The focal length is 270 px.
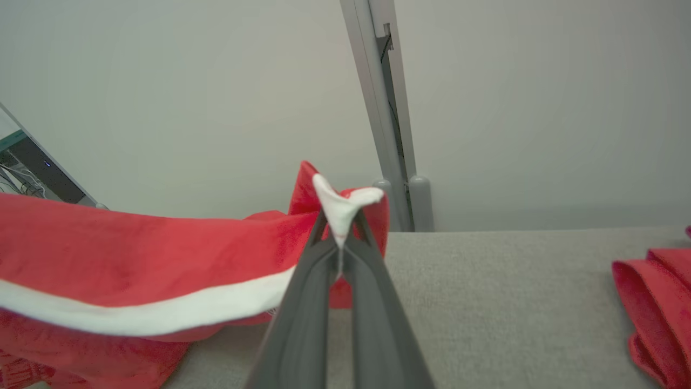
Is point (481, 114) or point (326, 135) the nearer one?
point (481, 114)

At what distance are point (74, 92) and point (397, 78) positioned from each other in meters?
0.74

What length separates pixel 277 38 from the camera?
415 millimetres

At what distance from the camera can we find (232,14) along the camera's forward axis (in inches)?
16.05

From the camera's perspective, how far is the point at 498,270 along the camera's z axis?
0.20 metres

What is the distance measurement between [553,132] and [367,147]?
0.30m

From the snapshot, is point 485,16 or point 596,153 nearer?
point 485,16

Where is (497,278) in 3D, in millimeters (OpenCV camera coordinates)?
(117, 66, 198)

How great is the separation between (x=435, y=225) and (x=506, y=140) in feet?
0.76

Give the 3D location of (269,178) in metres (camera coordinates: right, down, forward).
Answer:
(-0.173, -0.031, 0.619)

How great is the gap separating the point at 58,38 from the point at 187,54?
1.071ft

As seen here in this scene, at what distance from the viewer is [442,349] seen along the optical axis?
0.543ft

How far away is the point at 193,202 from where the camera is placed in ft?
2.52

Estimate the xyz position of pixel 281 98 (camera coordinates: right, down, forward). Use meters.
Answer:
(-0.113, -0.168, 0.480)

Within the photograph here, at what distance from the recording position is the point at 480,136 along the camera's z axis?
17.06 inches

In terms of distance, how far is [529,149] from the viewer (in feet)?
1.40

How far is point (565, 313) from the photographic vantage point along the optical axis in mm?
165

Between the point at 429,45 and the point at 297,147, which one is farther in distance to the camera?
the point at 297,147

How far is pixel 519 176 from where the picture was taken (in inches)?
18.18

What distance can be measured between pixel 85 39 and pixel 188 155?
291 millimetres

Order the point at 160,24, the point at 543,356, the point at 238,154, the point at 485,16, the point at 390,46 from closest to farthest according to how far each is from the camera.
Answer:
1. the point at 543,356
2. the point at 485,16
3. the point at 390,46
4. the point at 160,24
5. the point at 238,154

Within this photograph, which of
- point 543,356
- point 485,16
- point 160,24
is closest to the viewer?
point 543,356
